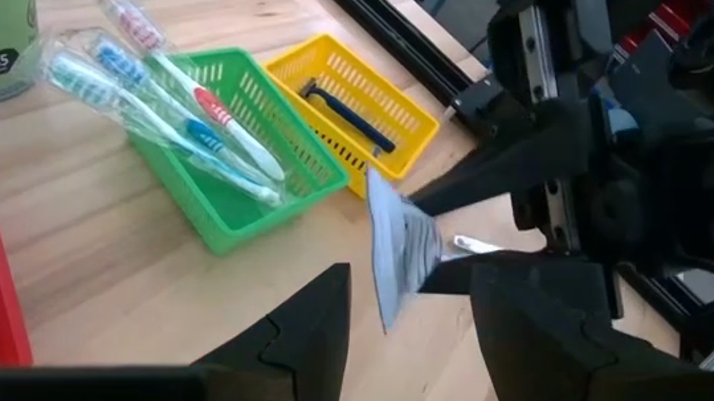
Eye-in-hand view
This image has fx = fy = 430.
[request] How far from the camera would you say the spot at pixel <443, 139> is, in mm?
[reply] About 530 mm from the camera.
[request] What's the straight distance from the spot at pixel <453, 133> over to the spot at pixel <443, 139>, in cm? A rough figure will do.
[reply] ~3 cm
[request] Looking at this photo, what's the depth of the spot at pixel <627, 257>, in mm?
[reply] Approximately 163 mm.
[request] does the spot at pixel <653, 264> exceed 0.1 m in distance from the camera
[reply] yep
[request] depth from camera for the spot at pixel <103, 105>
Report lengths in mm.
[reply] Looks like 265 mm.
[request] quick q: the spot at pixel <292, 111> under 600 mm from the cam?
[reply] yep
